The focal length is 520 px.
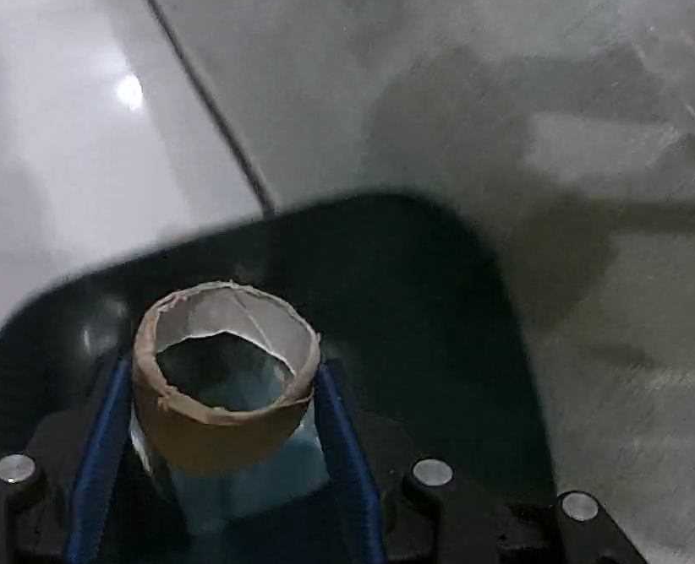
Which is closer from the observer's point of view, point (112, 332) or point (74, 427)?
point (74, 427)

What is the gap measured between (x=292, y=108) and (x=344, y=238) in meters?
0.123

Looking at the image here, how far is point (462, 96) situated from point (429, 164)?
39mm

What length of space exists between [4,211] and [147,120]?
16.6cm

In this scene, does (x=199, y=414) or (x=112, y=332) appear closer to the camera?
(x=199, y=414)

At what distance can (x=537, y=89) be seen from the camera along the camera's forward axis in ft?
0.524

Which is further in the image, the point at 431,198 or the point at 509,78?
the point at 431,198

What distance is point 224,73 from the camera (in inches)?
13.54

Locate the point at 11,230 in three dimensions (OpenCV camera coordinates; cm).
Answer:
(-30.3, -4.4, 40.0)

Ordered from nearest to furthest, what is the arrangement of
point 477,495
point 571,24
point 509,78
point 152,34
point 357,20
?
point 477,495, point 571,24, point 509,78, point 357,20, point 152,34

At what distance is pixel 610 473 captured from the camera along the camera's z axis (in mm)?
193

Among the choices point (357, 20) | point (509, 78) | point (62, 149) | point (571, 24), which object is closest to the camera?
point (571, 24)

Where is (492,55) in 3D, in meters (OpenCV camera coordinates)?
(0.054, -0.077, 0.166)

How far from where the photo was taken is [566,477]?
0.712 ft

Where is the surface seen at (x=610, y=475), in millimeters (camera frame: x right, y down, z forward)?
(118, 83, 194)

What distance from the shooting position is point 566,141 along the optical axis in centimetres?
16.1

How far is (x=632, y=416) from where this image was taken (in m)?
0.178

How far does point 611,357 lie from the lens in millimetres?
181

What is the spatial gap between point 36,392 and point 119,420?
0.294 ft

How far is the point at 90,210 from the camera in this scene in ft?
1.409

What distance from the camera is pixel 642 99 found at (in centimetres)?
13.4

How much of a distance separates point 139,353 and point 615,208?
0.151m

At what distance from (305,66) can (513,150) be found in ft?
0.422
